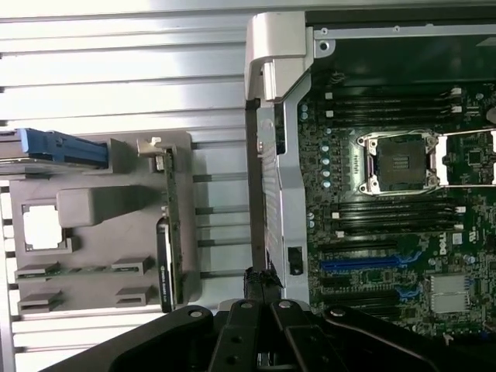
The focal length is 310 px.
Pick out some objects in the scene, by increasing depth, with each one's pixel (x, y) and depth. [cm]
gray plastic block: [87, 206]; 22.5 cm
gray plastic block: [40, 268]; 33.9 cm
gray plastic block: [44, 301]; 34.0 cm
gray plastic block: [142, 265]; 34.2 cm
gray plastic block: [139, 296]; 34.5 cm
silver CPU chip: [43, 230]; 34.6 cm
gray plastic block: [122, 157]; 34.8 cm
open desktop computer chassis: [370, 134]; 35.3 cm
green computer motherboard: [401, 194]; 35.6 cm
gray parts tray: [122, 234]; 36.6 cm

